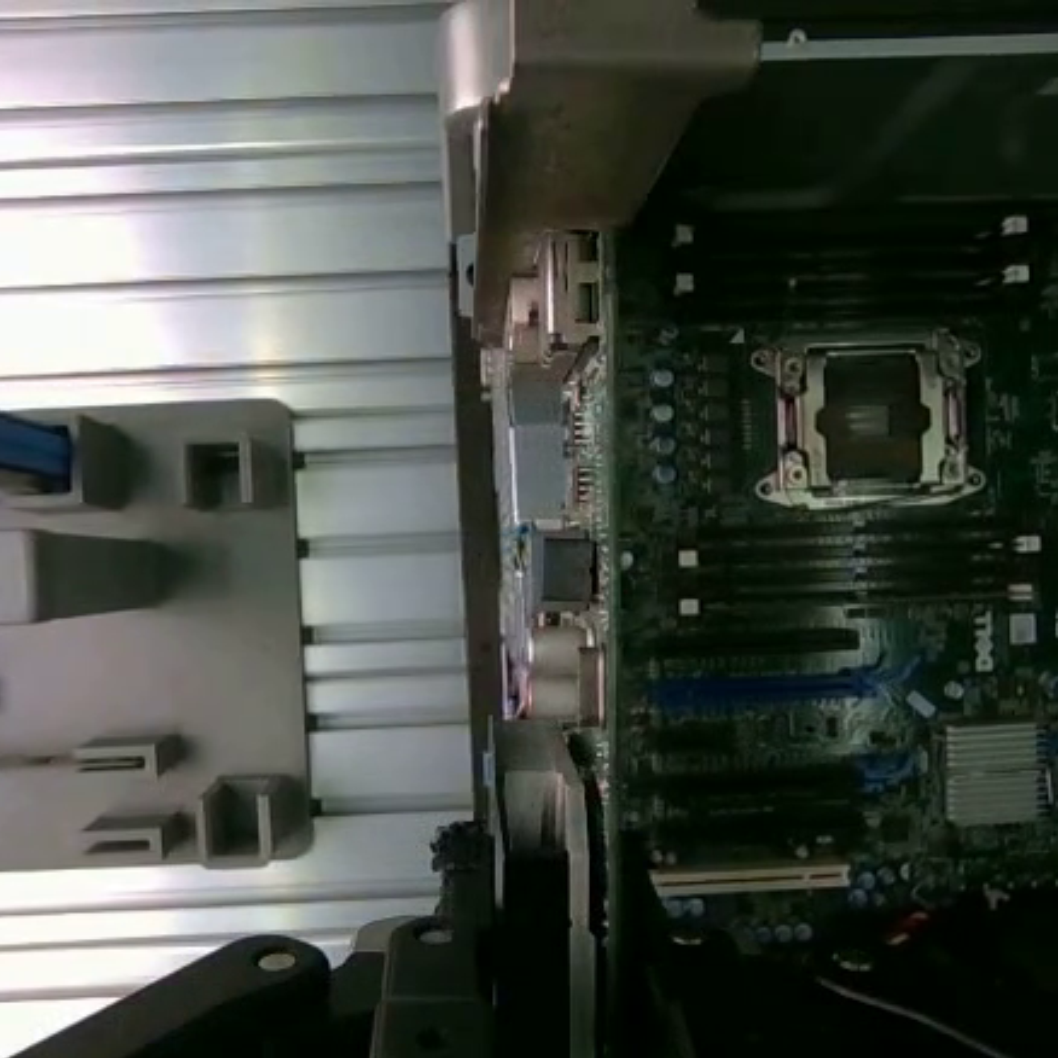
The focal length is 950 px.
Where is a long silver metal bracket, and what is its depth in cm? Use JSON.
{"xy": [544, 163], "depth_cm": 11.9}
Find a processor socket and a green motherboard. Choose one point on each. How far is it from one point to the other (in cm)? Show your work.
Processor socket: pixel (870, 404), depth ~ 41.3 cm
Green motherboard: pixel (897, 626), depth ~ 41.8 cm
Offset across the image ~ 9.8 cm
Depth offset = 41.8 - 41.3 = 0.5 cm
Distance = sqrt(offset across the image**2 + depth offset**2) = sqrt(9.8**2 + 0.5**2) = 9.8 cm
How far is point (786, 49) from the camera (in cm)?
26.4
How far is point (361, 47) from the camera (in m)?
0.42
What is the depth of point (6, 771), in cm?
41.7
